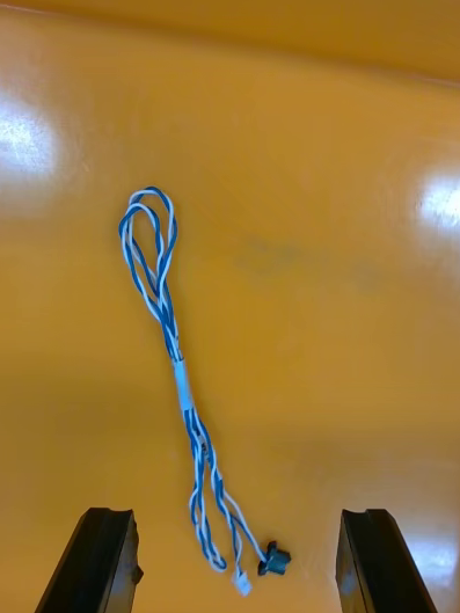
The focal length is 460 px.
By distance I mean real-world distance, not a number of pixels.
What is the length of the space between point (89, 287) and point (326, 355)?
87 millimetres

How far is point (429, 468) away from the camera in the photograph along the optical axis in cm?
17.8

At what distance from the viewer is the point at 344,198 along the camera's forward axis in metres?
0.154

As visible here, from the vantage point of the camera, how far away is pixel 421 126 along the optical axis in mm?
149

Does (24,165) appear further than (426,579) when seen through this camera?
No

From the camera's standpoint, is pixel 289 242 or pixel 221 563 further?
pixel 221 563

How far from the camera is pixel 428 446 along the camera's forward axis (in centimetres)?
17.5

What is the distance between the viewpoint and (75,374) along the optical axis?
167mm

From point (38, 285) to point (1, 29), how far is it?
0.082 meters

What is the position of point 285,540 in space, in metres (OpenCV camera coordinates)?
(0.022, 0.094, 0.184)

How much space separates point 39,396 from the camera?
16.9 cm

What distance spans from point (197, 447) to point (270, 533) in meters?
0.049

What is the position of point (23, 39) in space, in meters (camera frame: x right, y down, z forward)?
(-0.065, -0.084, 0.143)

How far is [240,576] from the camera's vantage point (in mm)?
186

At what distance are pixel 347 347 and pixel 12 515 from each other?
0.145 metres

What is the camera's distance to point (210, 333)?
16.4 cm

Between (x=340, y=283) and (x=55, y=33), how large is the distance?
0.123m

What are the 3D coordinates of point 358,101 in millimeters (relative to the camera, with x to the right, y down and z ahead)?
(42, -67, 147)

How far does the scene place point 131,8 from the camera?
0.434 feet

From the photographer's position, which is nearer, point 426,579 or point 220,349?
point 220,349

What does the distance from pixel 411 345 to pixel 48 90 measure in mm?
152
